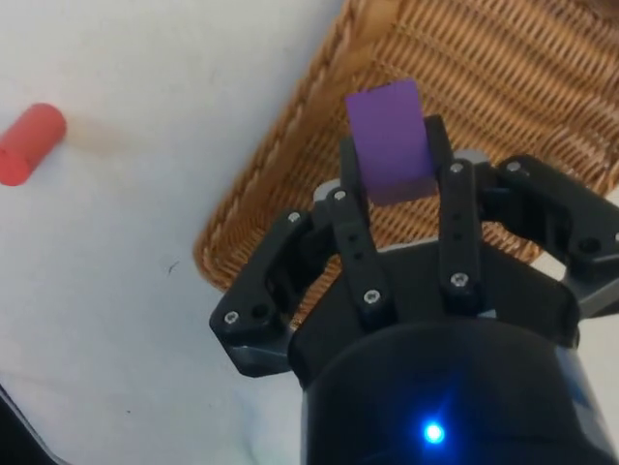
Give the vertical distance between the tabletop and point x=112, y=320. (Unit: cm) 0.0 cm
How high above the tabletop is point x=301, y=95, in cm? 5.9 cm
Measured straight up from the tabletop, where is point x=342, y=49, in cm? 6.0 cm
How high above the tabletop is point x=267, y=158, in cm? 6.0 cm
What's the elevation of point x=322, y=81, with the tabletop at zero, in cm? 6.0 cm
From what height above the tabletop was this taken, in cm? 36.8 cm
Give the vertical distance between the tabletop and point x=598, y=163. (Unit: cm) 3.1 cm
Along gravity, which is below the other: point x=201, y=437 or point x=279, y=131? Point x=201, y=437
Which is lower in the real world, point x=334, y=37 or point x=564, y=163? Point x=564, y=163
